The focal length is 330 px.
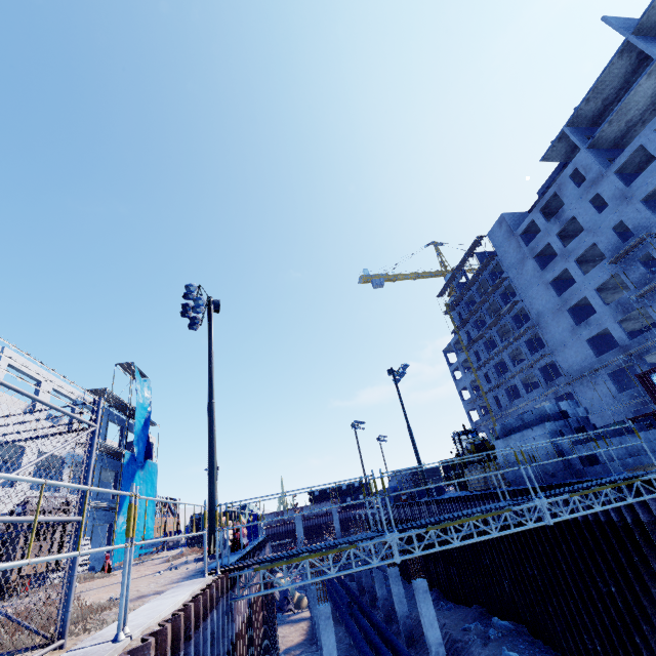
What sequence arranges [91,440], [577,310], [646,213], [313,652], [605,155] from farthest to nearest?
[577,310] > [605,155] > [646,213] > [313,652] > [91,440]

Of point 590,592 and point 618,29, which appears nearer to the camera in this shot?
point 590,592

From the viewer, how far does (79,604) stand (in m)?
5.14

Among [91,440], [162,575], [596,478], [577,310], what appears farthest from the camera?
[577,310]

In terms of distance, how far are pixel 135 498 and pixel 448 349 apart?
6761 centimetres

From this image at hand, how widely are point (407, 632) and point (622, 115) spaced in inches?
1841

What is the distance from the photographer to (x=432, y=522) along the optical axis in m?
7.94

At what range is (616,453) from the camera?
471 inches

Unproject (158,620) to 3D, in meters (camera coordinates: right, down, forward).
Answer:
(-2.07, 3.58, 4.01)

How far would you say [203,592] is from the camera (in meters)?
5.13

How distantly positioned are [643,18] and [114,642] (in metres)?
48.7

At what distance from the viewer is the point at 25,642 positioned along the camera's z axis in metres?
3.92

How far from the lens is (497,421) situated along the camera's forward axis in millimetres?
52281

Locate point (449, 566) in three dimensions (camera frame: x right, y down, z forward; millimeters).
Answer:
(8332, 16348, 22500)

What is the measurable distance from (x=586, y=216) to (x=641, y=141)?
24.0ft

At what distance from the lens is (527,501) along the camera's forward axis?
8.38m

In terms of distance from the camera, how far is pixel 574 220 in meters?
37.8

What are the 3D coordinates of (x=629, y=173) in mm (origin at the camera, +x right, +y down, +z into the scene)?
(30083, -15373, 32688)

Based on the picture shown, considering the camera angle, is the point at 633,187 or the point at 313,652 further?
the point at 633,187

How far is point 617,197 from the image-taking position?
3153 centimetres

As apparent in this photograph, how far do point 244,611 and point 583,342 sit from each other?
4191 cm

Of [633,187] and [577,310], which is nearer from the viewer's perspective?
[633,187]

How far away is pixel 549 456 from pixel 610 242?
30288 mm
